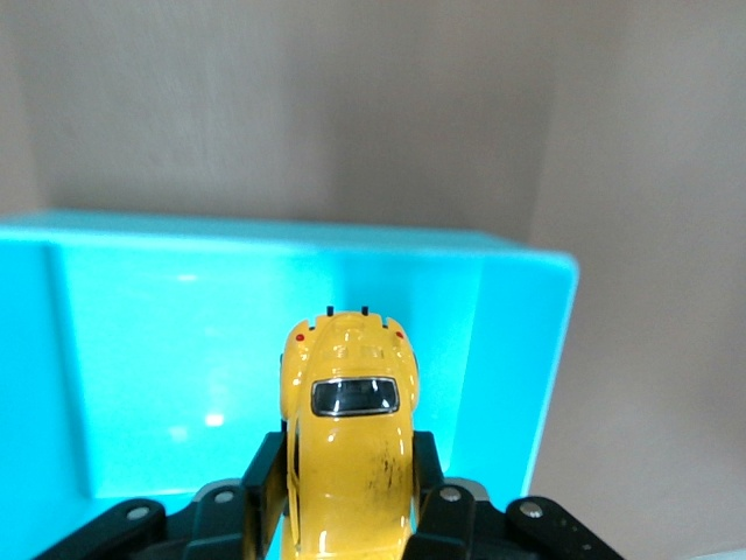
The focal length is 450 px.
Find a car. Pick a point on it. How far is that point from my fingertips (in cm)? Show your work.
Where the fingertips would meet: at (348, 455), depth ≈ 16.4 cm
Car: at (349, 438), depth ≈ 12.7 cm
Ahead = object depth − fingertip depth = 12.7 − 16.4 = -3.7 cm
Right of the fingertips ≈ 0.3 cm
Down from the fingertips ≈ -1.9 cm
Distance = √(ahead² + right² + down²) = √((-3.7)² + 0.3² + (-1.9)²) = 4.2 cm
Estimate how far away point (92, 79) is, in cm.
25.5
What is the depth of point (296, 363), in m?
0.143
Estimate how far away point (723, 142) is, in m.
0.350
